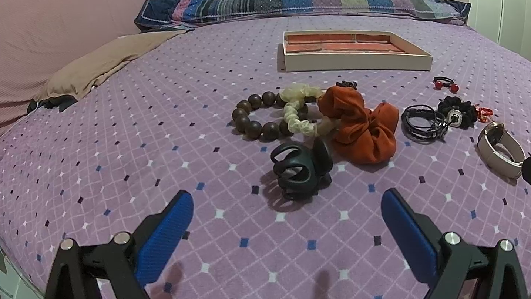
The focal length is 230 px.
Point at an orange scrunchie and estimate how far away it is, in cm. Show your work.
Pixel: (364, 138)
Edge pixels: (353, 162), (359, 93)
Apparent size = sqrt((359 - 353)**2 + (162 - 93)**2) = 69 px
Actual size ~ 6.7 cm
Depth = focal length * actual size / apparent size = 230 * 6.7 / 69 = 22.3 cm
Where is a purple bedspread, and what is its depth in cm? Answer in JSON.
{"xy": [263, 278], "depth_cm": 13.6}
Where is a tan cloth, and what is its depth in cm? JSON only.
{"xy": [99, 64], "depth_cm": 59.0}
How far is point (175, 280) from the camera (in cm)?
12.9
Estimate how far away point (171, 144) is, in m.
0.255
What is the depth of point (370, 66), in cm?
43.0
